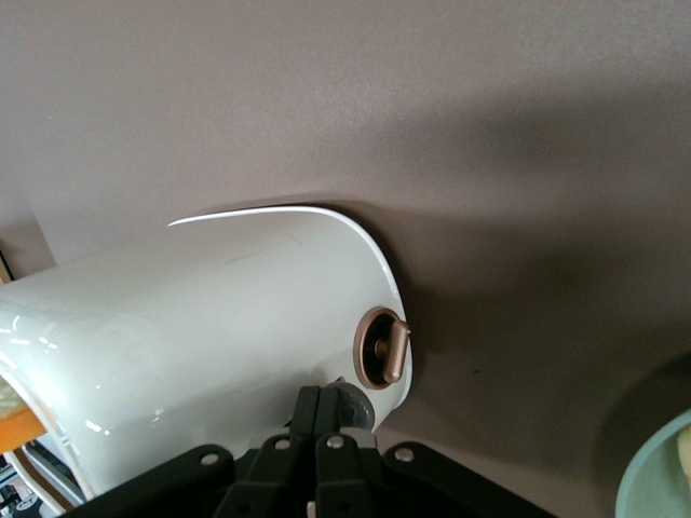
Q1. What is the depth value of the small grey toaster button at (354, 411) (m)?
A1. approximately 0.158 metres

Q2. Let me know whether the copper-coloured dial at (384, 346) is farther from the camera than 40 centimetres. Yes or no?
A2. no

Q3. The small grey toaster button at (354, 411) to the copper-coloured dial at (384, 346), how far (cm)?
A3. approximately 4.6 centimetres

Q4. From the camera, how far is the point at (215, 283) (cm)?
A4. approximately 16.5 centimetres

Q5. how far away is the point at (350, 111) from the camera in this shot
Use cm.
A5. approximately 21.4 centimetres

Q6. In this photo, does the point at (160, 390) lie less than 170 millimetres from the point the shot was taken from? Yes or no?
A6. yes

